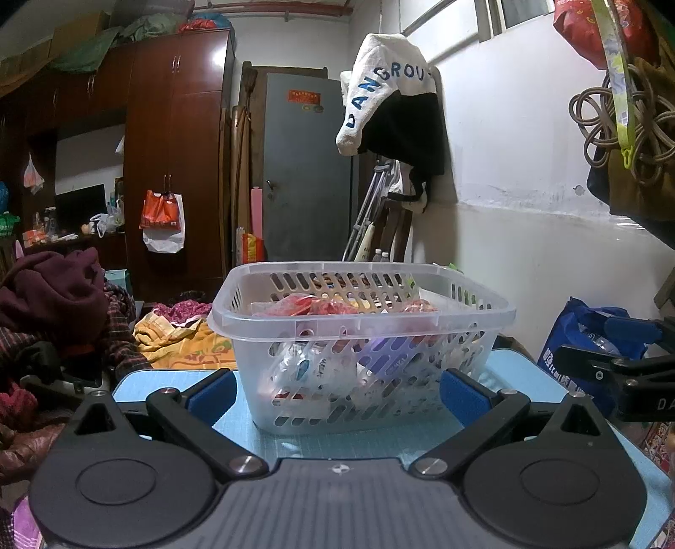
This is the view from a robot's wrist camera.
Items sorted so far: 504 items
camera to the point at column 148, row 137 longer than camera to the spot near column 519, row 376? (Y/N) Y
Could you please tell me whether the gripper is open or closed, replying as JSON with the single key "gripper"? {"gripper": "open"}
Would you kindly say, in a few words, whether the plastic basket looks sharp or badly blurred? Reasonably sharp
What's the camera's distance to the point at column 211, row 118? 186.1 cm
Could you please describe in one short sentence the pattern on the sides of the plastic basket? The sides have rows of slanted, elongated holes.
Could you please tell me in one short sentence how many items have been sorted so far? So far, 504 items have been sorted.
